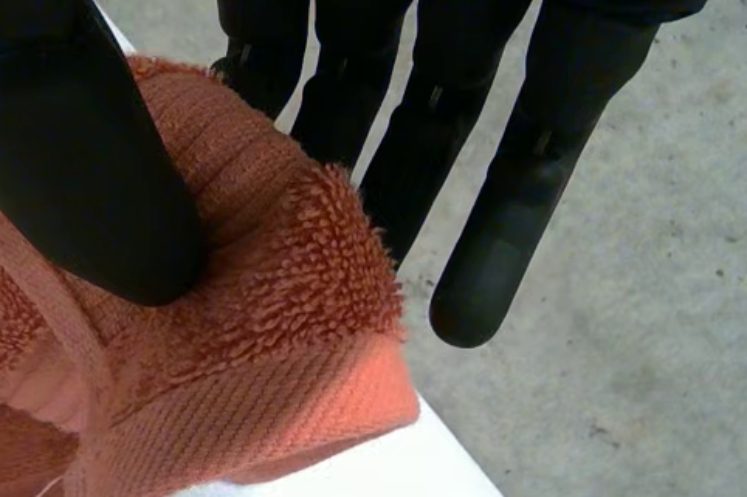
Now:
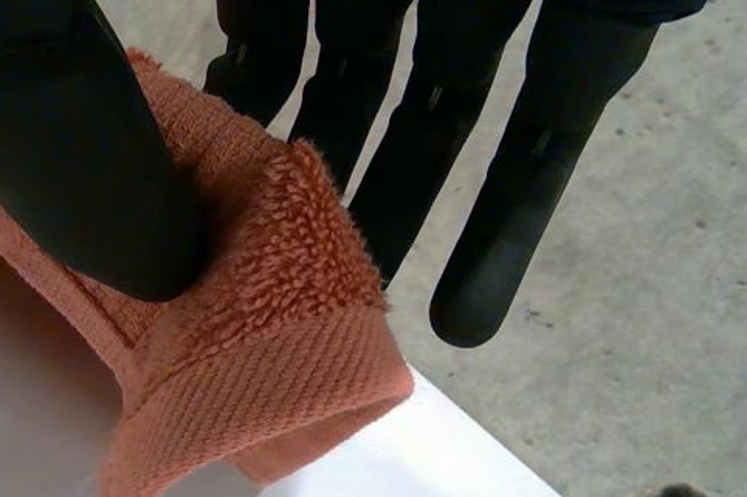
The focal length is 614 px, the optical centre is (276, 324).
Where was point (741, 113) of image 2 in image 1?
out of view
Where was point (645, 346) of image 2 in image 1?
[711, 486]
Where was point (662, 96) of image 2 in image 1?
out of view
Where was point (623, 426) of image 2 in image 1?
out of view
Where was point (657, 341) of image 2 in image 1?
[725, 484]
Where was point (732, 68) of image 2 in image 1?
out of view
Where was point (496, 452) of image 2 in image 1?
out of view
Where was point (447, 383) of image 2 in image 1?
[502, 479]
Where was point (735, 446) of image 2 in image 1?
out of view
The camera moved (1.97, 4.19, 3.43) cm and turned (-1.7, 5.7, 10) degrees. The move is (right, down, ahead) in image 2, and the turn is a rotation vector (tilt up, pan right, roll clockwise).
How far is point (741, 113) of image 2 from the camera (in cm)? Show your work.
In image 1: out of view, so can't triangulate
Depth by eye ≈ 46.3 cm
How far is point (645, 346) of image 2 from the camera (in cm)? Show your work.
In image 1: (711, 486)
Lens distortion: small
With the camera's turn undone = (711, 486) rotated by (1.7, -5.7, -10) degrees = (641, 390)
Disparity in y = 390 - 346 = 44 px
Pixels from centre = 390 - 324 = 66 px
Depth = (focal length * move down - pixels from centre * move ahead) / disparity = (614 * 4.19 - 66 * 3.43) / 44 = (2572.66 - 226.38) / 44 = 2346.28 / 44 = 53.3 cm
